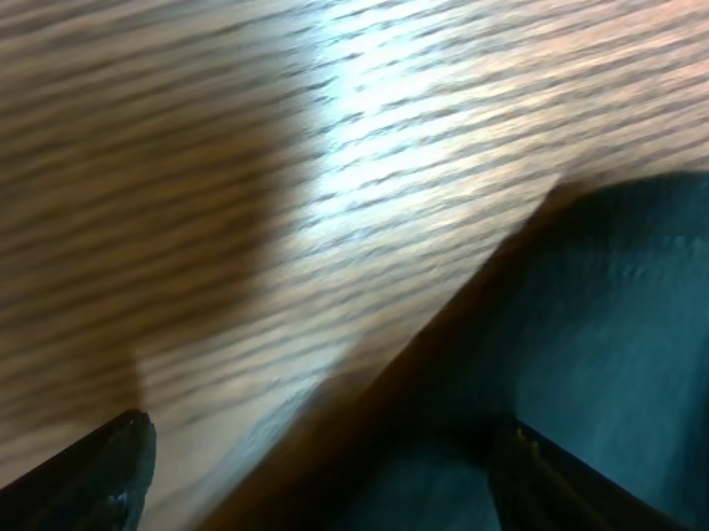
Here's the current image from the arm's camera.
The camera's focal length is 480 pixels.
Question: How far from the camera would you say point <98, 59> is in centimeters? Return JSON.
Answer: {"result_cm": 8.0}

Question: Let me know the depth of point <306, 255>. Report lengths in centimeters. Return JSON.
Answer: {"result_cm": 9.9}

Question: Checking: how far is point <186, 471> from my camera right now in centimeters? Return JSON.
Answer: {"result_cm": 10.7}

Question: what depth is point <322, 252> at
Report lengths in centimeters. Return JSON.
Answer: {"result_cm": 9.9}

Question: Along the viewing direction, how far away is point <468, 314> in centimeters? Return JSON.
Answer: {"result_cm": 11.2}

